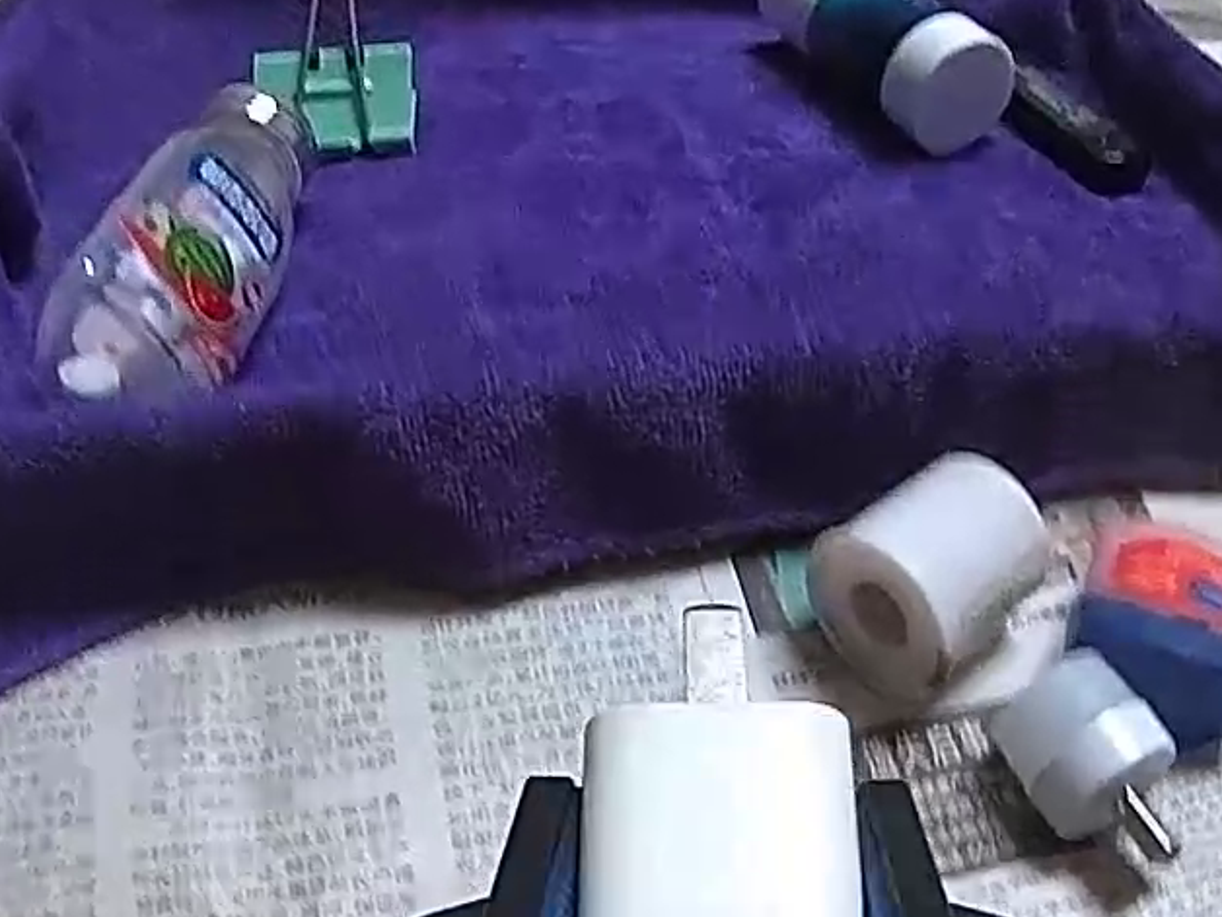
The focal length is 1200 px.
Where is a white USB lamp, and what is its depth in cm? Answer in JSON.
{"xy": [1082, 742], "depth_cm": 17.2}
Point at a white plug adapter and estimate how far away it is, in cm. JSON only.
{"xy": [718, 873], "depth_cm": 10.0}
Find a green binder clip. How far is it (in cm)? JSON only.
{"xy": [339, 88], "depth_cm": 27.6}
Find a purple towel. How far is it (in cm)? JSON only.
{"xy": [635, 306], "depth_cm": 25.1}
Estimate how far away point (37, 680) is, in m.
0.179
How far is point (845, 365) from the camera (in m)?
0.198
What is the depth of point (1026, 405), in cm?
21.3
